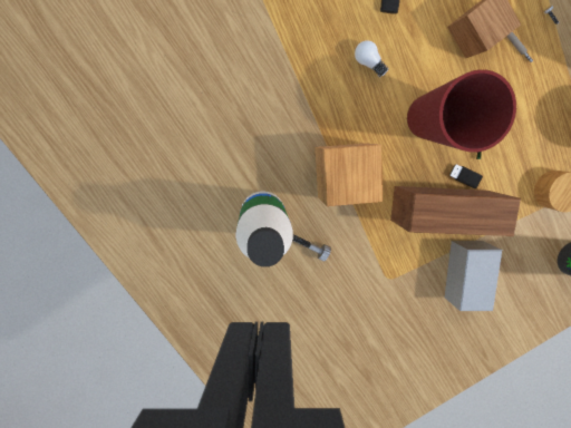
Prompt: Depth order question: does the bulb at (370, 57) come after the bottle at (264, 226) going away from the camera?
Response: yes

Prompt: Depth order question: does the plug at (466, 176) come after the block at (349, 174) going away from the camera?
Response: yes

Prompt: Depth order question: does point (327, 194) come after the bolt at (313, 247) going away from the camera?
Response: no

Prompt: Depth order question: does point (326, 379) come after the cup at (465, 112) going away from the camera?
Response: yes

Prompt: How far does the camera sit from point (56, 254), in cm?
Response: 123.7cm

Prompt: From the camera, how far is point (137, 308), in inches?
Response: 51.1in

